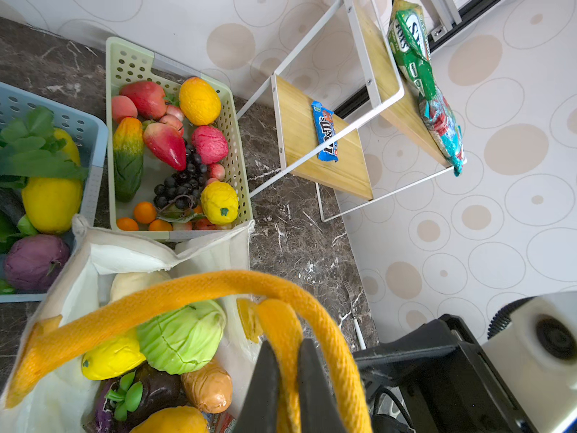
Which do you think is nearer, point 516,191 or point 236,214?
point 236,214

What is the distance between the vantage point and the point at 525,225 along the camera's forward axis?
1.780 feet

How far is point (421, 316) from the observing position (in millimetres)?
708

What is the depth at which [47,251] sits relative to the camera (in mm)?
263

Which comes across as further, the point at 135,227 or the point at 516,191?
the point at 516,191

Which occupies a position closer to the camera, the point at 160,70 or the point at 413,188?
the point at 160,70

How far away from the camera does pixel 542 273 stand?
52.8cm

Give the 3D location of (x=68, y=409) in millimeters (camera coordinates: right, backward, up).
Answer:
(-212, -229, -174)

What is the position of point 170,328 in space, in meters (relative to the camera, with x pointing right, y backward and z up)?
(-0.118, -0.240, -0.105)

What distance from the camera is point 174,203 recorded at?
393 mm

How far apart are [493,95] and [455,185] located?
0.203 m

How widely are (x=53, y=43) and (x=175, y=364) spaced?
0.492 metres

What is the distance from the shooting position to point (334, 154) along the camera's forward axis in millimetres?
503

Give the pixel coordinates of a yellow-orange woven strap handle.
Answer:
(280,318)

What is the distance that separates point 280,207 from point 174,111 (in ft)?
0.977

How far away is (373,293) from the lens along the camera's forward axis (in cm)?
80.3

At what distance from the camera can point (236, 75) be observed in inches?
23.25

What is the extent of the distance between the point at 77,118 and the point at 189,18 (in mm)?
277
